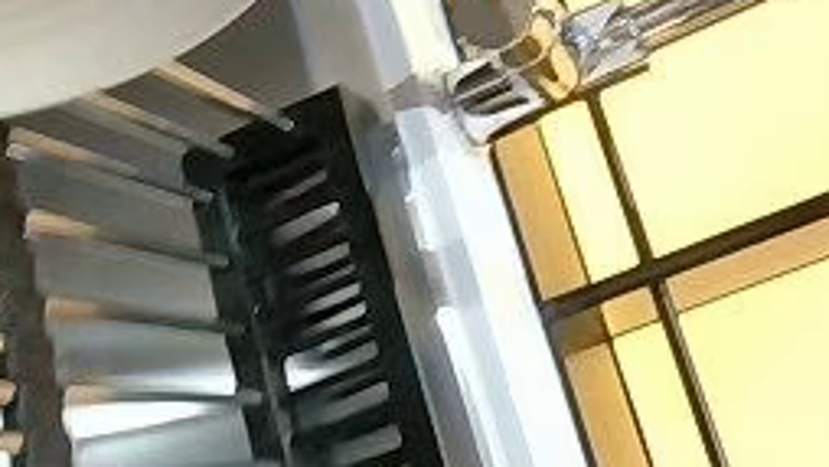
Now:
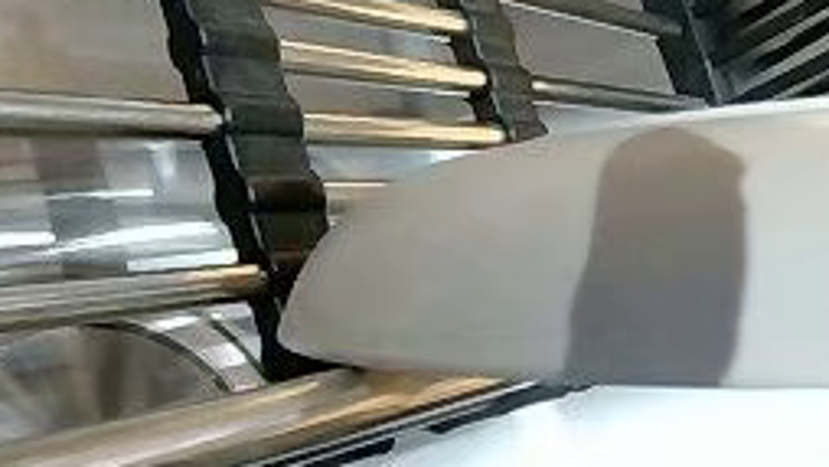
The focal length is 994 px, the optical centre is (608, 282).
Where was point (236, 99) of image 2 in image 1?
out of view
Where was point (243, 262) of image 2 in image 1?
out of view
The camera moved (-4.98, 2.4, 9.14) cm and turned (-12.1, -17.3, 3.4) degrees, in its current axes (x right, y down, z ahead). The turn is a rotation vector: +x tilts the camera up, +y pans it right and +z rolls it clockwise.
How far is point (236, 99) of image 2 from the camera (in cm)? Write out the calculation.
Same point in image 1: out of view, so can't triangulate
Depth by eye ≈ 18.8 cm
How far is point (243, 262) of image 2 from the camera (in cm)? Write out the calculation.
Same point in image 1: out of view, so can't triangulate
Depth by eye ≈ 18.2 cm
